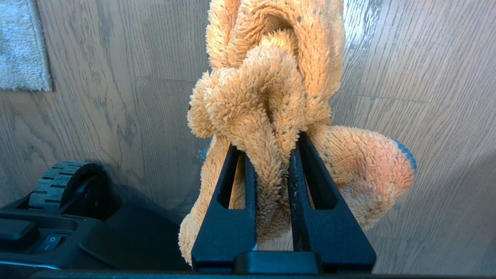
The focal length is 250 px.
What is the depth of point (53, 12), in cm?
38.7
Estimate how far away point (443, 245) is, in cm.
56.6
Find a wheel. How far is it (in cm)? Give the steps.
Position in the image: (61, 181)
Opposite edges: (52, 166), (71, 197)
Size in pixels = sqrt((71 - 52)**2 + (197 - 166)**2) = 36 px
True size ~ 6.4 cm
Depth = focal length * true size / size in pixels = 250 * 6.4 / 36 = 44.4 cm
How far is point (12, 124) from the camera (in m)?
0.474
